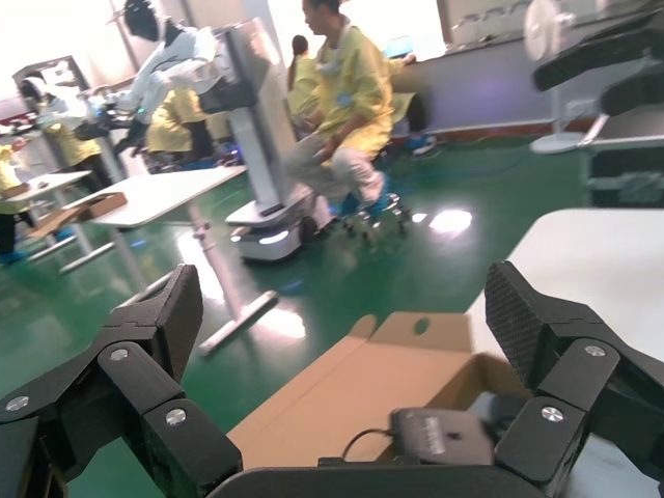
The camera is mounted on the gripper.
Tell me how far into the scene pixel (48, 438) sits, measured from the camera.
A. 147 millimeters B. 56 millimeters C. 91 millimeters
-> C.
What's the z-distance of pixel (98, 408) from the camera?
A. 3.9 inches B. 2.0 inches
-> A.
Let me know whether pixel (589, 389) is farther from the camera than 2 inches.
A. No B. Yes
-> B.
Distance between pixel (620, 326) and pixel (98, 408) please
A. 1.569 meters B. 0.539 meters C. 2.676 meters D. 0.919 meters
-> B.
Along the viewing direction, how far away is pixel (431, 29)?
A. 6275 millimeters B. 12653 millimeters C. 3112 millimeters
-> C.
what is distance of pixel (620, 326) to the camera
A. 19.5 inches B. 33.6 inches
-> A.
